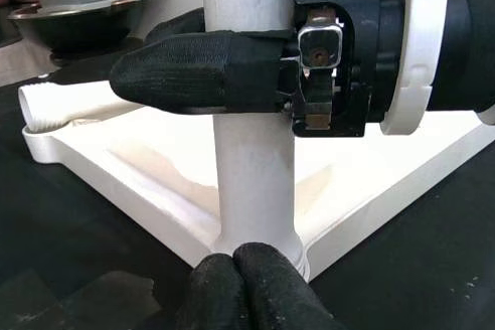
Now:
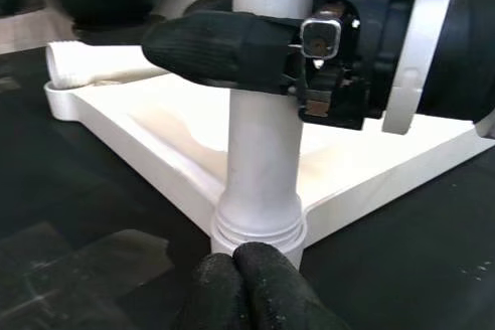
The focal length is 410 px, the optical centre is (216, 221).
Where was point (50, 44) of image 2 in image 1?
[22, 87]
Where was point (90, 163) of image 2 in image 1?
[72, 203]
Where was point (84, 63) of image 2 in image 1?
[57, 104]
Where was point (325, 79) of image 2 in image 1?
moved
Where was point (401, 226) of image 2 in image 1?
[388, 246]
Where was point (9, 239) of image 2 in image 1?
out of view
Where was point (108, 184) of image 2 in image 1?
[91, 224]
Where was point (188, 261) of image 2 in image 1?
[176, 301]
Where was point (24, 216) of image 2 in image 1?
[8, 266]
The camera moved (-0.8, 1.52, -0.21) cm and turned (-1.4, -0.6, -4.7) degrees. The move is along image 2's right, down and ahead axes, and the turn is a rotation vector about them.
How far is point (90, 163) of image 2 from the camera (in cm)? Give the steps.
Same point in image 1: (72, 203)
Lens distortion: small
Corrected for the turn = (72, 203) rotated by (1.4, 0.6, 4.7) degrees = (79, 181)
Parallax in y = 181 − 163 = 18 px
Pixels from centre = 181 − 221 = -40 px
Depth = (focal length × move down − pixels from centre × move ahead) / parallax = (410 × 1.52 − (-40) × (-0.21)) / 18 = (623.2 − 8.4) / 18 = 614.8 / 18 = 34.2 cm
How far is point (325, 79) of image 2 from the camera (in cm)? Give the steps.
Same point in image 1: it moved, so can't triangulate
Estimated depth ≈ 13.2 cm
